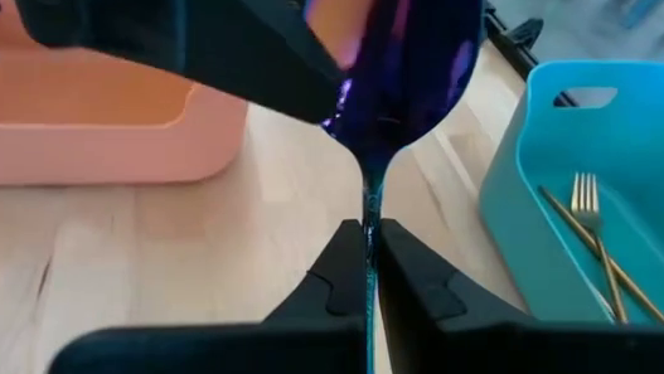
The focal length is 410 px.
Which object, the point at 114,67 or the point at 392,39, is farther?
the point at 114,67

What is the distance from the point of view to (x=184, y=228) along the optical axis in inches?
11.36

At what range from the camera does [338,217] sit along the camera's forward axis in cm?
31.9

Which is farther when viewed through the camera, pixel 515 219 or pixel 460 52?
pixel 515 219

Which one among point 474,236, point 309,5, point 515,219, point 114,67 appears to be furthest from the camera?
point 114,67

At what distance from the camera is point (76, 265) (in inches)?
10.19

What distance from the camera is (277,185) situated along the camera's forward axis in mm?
327

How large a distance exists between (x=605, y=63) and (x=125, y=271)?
36.9 centimetres

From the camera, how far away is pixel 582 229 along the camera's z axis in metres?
0.35

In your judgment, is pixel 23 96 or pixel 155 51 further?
pixel 23 96

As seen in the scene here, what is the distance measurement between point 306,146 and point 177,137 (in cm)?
12.5

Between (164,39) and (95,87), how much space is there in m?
0.33

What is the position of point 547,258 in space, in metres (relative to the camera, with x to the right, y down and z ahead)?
(0.138, 0.046, 0.265)

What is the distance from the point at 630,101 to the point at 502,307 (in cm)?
34.9

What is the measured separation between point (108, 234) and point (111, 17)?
224 millimetres

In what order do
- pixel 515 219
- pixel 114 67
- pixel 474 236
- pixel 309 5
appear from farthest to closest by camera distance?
pixel 114 67 → pixel 474 236 → pixel 515 219 → pixel 309 5

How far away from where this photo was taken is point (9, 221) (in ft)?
0.88

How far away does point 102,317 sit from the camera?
24.3cm

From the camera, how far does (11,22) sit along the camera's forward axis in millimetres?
345

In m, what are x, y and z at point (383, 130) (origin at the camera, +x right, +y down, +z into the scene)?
(0.011, -0.012, 0.090)

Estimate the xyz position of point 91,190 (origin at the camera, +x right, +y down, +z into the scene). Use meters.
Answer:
(-0.174, 0.003, 0.293)

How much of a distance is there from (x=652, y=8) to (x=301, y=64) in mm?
3581

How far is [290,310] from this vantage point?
62 mm
